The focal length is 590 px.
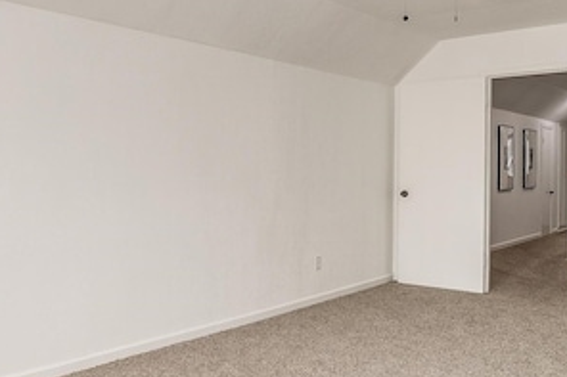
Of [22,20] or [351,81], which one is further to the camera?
[351,81]

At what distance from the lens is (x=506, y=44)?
5.68m

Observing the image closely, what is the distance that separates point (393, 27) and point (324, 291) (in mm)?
2384

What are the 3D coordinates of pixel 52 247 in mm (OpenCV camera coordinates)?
(-1292, 334, 3176)

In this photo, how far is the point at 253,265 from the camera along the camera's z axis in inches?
182

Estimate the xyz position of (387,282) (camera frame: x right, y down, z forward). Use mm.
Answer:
(1006, 933, 6260)

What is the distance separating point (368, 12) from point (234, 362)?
2.89 m

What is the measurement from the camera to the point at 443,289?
598 centimetres

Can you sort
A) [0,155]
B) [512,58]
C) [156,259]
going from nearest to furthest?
[0,155], [156,259], [512,58]

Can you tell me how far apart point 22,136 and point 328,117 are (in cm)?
301

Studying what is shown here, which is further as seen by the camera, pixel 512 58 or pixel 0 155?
pixel 512 58

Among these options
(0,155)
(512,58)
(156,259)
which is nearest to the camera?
(0,155)

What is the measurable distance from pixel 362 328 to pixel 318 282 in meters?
0.87

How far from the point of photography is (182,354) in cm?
374

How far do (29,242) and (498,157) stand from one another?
7.15m

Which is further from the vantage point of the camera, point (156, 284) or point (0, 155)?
point (156, 284)

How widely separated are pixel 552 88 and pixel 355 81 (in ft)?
14.7

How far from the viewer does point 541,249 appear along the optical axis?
345 inches

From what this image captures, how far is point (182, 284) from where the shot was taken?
402 centimetres

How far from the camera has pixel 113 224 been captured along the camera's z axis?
3.52 m

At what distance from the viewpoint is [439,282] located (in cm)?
607

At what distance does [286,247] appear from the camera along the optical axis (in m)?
4.94

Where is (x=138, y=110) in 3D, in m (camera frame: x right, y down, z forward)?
(-0.92, -0.50, 3.65)
